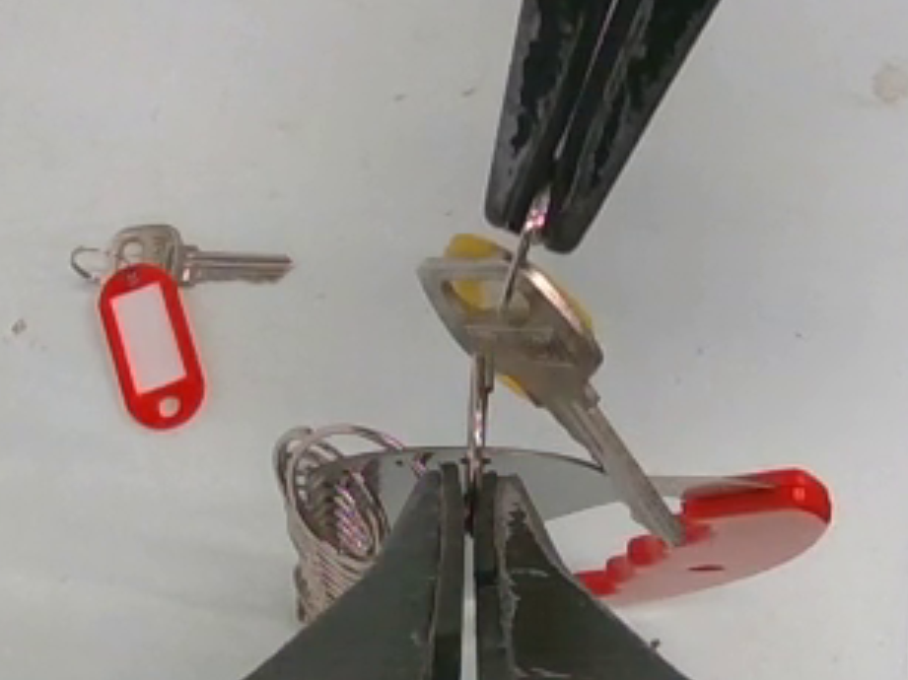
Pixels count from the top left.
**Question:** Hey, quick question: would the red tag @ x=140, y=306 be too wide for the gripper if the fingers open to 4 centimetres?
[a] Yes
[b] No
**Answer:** [b]

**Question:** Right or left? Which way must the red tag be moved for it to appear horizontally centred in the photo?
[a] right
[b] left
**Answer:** [a]

